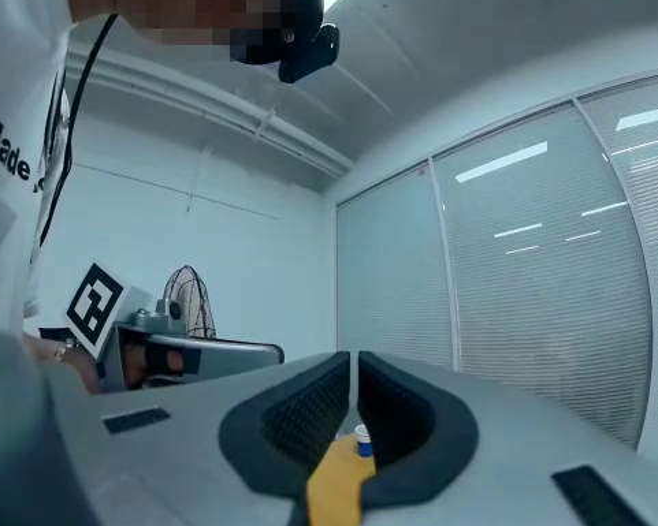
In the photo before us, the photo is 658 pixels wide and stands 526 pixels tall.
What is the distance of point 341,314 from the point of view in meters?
1.854

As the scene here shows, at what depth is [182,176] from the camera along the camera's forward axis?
1524mm

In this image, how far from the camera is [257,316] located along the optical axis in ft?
5.554

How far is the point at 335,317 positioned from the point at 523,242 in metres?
1.577

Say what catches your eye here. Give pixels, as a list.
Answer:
- small cup (360,440)

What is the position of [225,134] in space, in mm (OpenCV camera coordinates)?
(-1085, -1274, 1784)

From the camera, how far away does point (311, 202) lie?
7.414 feet

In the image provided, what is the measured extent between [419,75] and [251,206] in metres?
2.142

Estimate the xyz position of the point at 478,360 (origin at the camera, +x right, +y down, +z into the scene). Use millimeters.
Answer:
(832, 575, 955)

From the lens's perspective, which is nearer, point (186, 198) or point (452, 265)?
point (452, 265)

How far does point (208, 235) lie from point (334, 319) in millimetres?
1311

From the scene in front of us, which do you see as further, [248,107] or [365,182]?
[365,182]

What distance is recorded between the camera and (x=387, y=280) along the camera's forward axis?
1.532m

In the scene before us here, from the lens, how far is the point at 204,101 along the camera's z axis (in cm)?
126.4

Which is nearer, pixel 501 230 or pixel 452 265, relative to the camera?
pixel 501 230

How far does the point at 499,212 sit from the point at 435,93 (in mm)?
1286

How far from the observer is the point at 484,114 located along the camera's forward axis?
3.335 feet

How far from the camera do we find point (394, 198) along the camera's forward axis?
1587 mm
